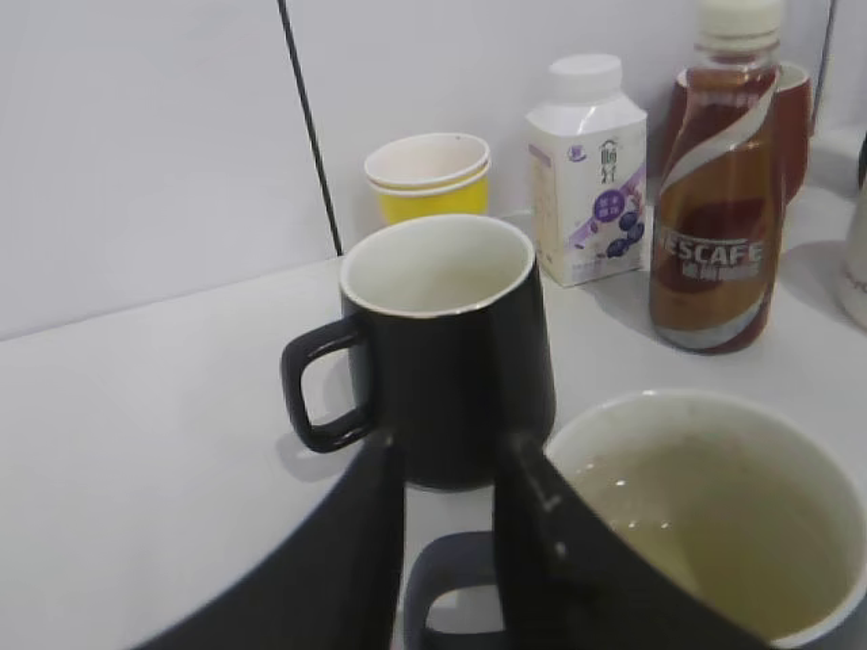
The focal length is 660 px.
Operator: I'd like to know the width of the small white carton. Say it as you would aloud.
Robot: Sixty-four millimetres.
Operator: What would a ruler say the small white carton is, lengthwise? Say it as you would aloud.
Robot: One hundred twenty-nine millimetres.
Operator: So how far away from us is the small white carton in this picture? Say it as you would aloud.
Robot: Three hundred sixty-seven millimetres.
